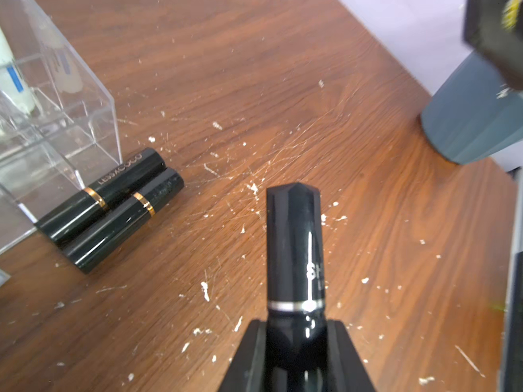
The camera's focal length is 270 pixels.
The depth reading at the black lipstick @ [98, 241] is 0.16 m.
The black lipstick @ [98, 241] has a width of 0.02 m.
